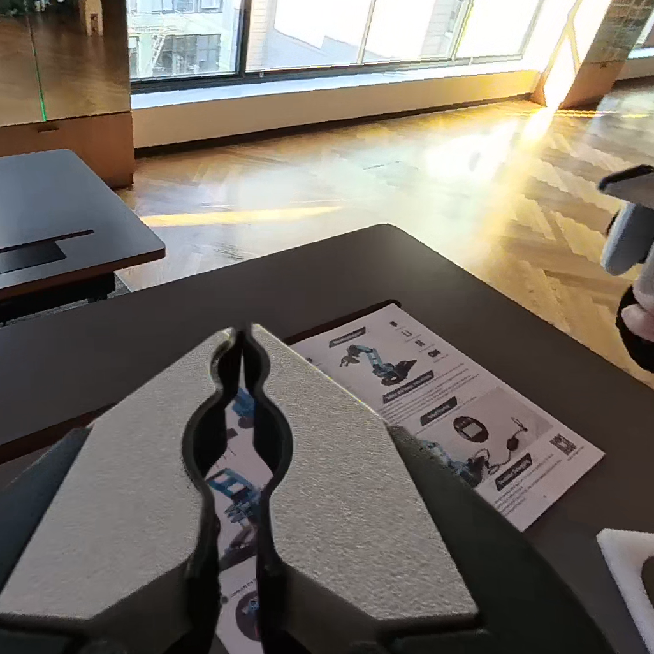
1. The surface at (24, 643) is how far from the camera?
0.2 feet.
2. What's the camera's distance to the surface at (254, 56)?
13.0 feet.
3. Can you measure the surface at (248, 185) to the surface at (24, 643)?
11.6 feet.
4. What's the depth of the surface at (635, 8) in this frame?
19.2 feet.
